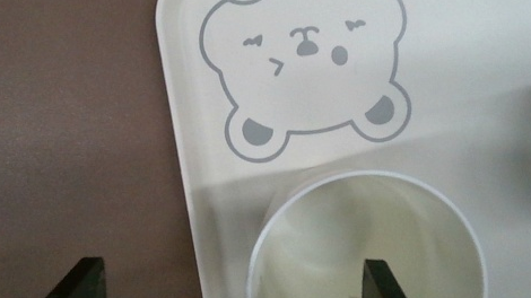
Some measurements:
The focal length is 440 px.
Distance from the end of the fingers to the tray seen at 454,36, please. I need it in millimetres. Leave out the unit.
160

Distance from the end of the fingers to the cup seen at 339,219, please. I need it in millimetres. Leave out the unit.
75

